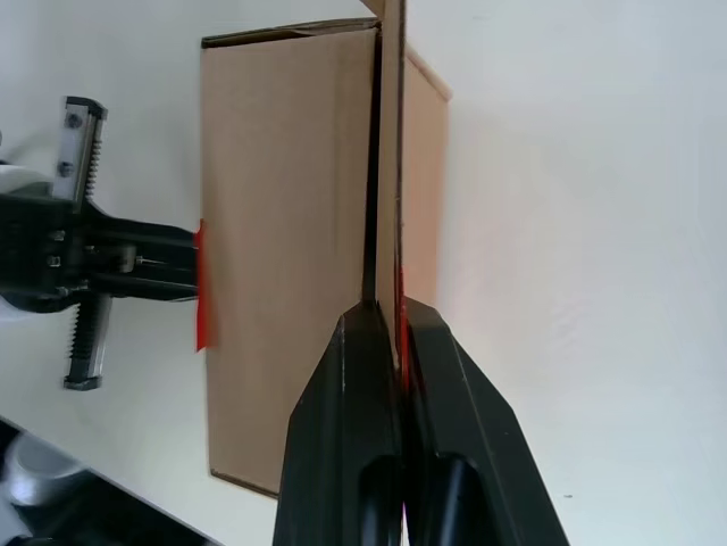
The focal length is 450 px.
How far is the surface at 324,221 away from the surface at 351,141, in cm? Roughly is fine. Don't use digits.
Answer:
Two centimetres.
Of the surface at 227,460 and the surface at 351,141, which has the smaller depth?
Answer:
The surface at 351,141.
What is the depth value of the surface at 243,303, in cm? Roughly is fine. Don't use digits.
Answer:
Twelve centimetres.
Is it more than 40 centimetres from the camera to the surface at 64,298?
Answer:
No.
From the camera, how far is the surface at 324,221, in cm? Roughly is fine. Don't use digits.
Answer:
Eleven centimetres.
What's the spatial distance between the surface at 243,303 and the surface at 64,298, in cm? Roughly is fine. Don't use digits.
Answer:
Eleven centimetres.
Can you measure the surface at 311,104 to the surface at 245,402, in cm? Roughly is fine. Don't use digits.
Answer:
Eight centimetres.
